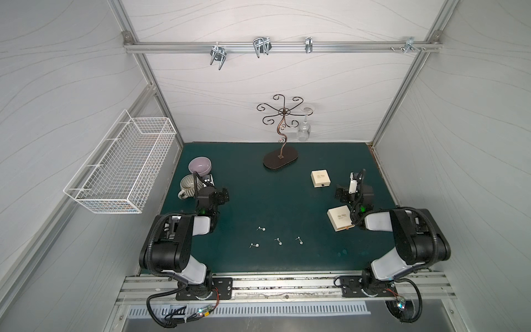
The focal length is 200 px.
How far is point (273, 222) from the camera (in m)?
0.920
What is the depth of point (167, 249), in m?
0.454
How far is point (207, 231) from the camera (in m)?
0.670
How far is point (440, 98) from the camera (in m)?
0.802
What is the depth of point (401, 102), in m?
1.034
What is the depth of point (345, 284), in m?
0.756
